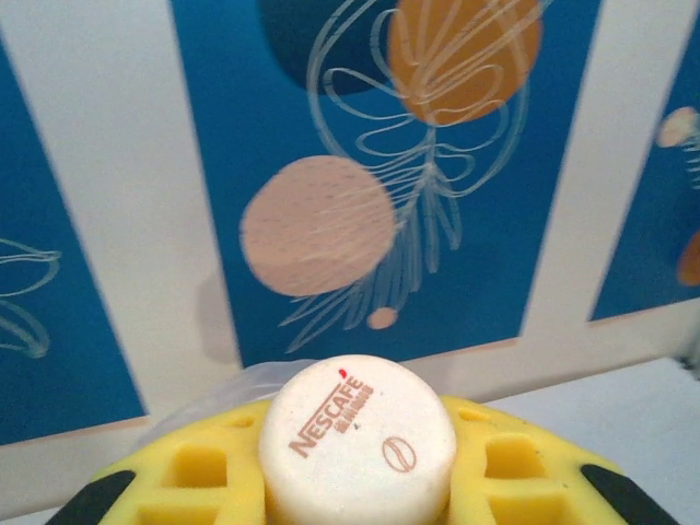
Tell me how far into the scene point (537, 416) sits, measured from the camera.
27.1in
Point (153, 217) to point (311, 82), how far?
7.9in
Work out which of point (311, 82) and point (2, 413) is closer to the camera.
point (311, 82)
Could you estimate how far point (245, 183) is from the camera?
16.9in
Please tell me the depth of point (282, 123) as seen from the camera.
16.1in
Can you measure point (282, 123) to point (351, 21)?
4.3in
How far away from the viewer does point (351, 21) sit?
15.0in
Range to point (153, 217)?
16.6in
